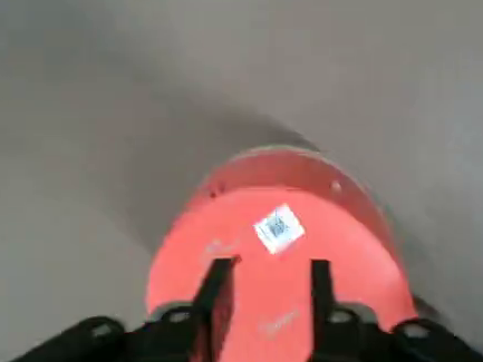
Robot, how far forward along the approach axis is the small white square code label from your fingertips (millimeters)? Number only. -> 111
